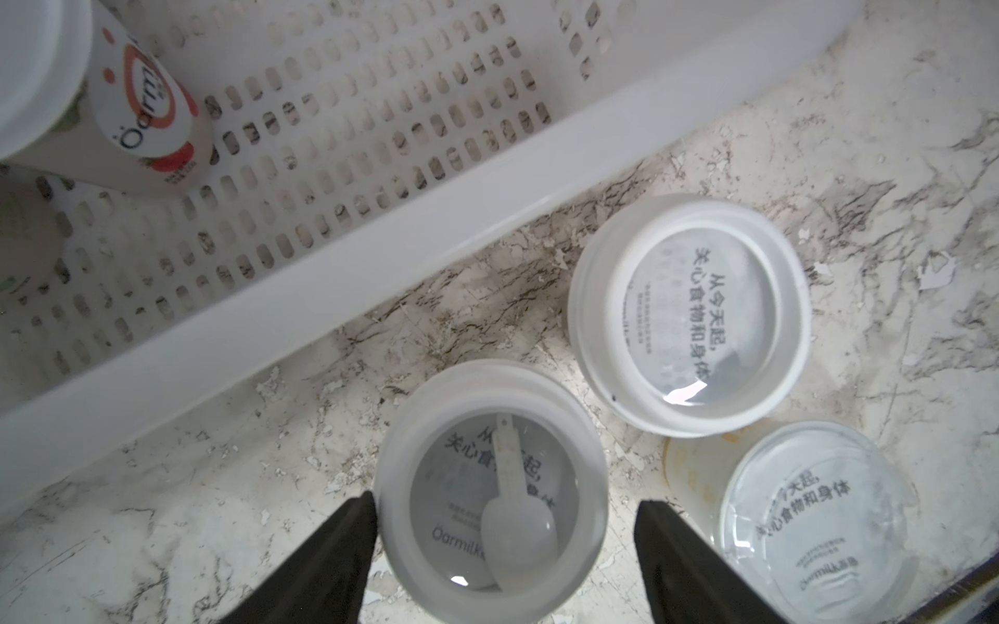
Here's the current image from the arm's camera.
- If the gripper swept sideways toward the yogurt cup at (102, 122), which of its sides, right or left, would the gripper reach first, as seen from the camera?
= right
- Cutting the print down the middle and keeping only the left piece, would you still have most of the yogurt cup at (102, 122)?
= yes
